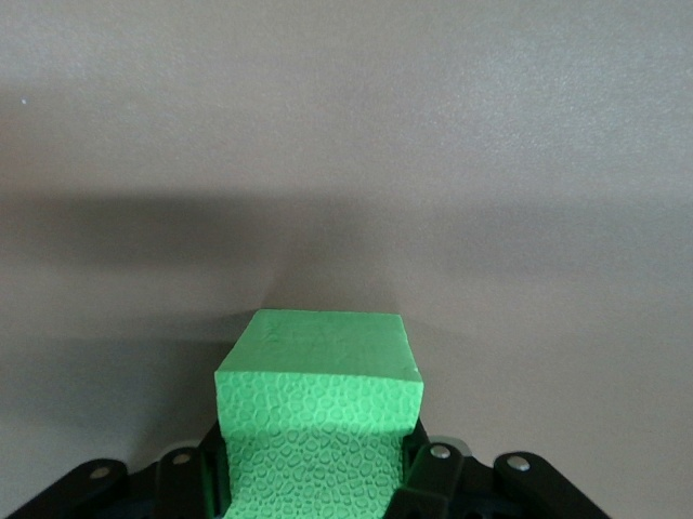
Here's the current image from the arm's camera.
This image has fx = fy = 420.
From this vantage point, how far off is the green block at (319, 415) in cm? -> Roughly 11.9 cm from the viewpoint.
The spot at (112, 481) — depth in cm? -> Depth: 10.3 cm.
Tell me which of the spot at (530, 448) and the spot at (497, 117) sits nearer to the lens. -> The nearer one is the spot at (497, 117).
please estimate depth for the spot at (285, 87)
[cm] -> It's 15.6 cm away.
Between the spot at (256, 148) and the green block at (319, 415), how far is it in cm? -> ~10.1 cm
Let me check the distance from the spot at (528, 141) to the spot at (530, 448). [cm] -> Somewhere around 13.3 cm.
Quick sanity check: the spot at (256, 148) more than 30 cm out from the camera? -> no
